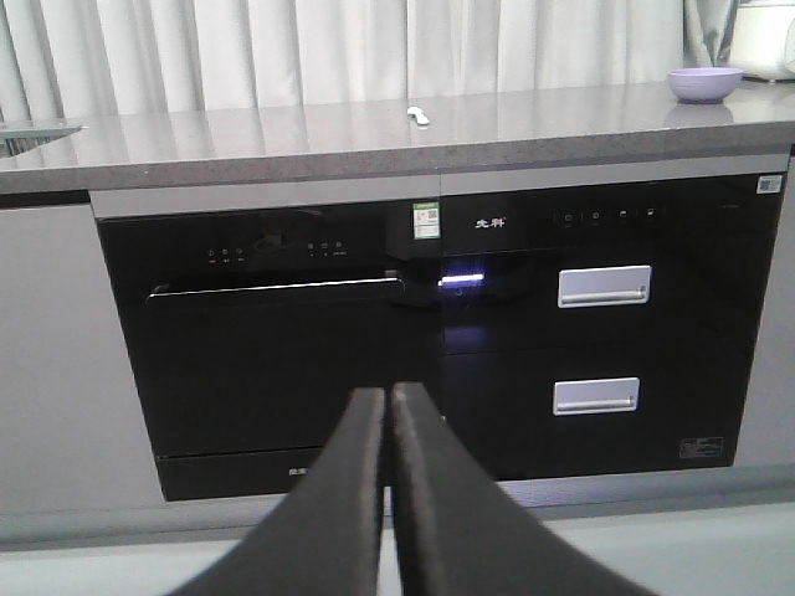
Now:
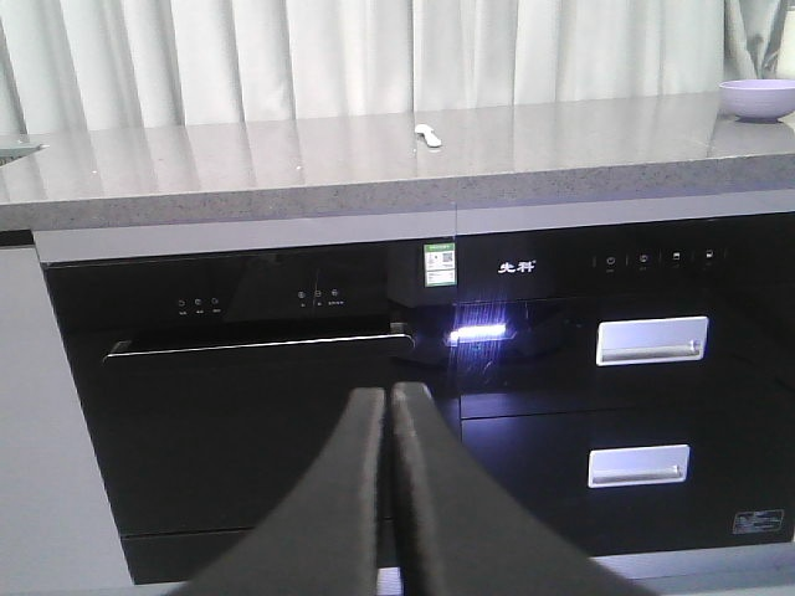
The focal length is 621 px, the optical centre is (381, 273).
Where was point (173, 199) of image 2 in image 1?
[206, 164]
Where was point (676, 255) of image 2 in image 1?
[623, 212]
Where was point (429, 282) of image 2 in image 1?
[417, 235]
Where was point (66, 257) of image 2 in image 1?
[116, 213]
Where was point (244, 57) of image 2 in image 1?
[257, 50]
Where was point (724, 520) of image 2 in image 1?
[672, 446]
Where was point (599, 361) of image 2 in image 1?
[560, 304]
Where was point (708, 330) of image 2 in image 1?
[651, 277]
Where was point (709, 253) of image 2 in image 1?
[651, 211]
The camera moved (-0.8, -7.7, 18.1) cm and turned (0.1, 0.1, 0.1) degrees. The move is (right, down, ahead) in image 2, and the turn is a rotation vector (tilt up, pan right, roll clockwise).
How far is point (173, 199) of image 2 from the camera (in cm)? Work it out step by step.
Same point in image 1: (206, 164)
Lens distortion: small
With the camera's turn undone = (206, 164) rotated by (-0.1, -0.1, -0.1) degrees = (205, 165)
Parallax in y = 165 − 199 = -34 px
Pixels from centre = 165 − 273 = -108 px
Depth = (focal length × move down − pixels from centre × move ahead) ÷ parallax = (621 × (-7.7) − (-108) × 18.1) ÷ (-34) = (-4781.7 − (-1954.8)) ÷ (-34) = -2826.9 ÷ (-34) = 83.1 cm
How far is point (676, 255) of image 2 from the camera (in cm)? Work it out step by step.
Same point in image 1: (623, 212)
Lens distortion: small
With the camera's turn undone = (623, 212) rotated by (-0.1, -0.1, -0.1) degrees = (622, 213)
Parallax in x = 622 − 676 = -54 px
Pixels from centre = 622 − 381 = 241 px
Depth = (focal length × move right − pixels from centre × move ahead) ÷ parallax = (621 × (-0.8) − 241 × 18.1) ÷ (-54) = (-496.8 − 4362.1) ÷ (-54) = -4858.9 ÷ (-54) = 90.0 cm
